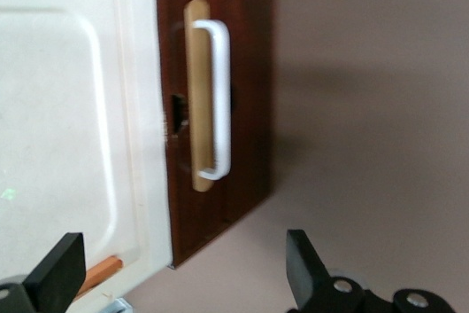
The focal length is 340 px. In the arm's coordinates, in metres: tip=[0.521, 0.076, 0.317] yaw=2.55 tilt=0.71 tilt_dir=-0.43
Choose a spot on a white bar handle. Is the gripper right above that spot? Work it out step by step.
White bar handle: at (223, 96)
Where the gripper would land: (371, 97)
Offset right in the image ≈ -0.104 m
Offset up in the image ≈ 0.015 m
Image right, in the arm's axes = (cos(yaw), sin(yaw)) = (cos(2.55), sin(2.55)) = (-0.830, 0.558)
Image up, in the arm's axes = (-sin(yaw), cos(yaw)) = (-0.558, -0.830)
Move = offset right * image right + offset up * image up = -0.104 * (-0.830, 0.558) + 0.015 * (-0.558, -0.830) = (0.078, -0.070) m
New position = tip + move = (0.521, 0.076) + (0.078, -0.070) = (0.599, 0.006) m
Length of the move = sqrt(0.078^2 + (-0.070)^2) = 0.105 m
Lined up (within 0.02 m)? 0.105 >= 0.02, so no
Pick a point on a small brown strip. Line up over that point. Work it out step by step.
Small brown strip: at (101, 276)
Where the gripper would land: (371, 97)
Offset right in the image ≈ -0.134 m
Offset up in the image ≈ -0.126 m
Image right, in the arm's axes = (cos(yaw), sin(yaw)) = (cos(2.55), sin(2.55)) = (-0.830, 0.558)
Image up, in the arm's axes = (-sin(yaw), cos(yaw)) = (-0.558, -0.830)
Move = offset right * image right + offset up * image up = -0.134 * (-0.830, 0.558) + (-0.126) * (-0.558, -0.830) = (0.182, 0.030) m
New position = tip + move = (0.521, 0.076) + (0.182, 0.030) = (0.703, 0.106) m
Length of the move = sqrt(0.182^2 + 0.030^2) = 0.184 m
Already lined up (within 0.02 m)? 0.184 >= 0.02, so no
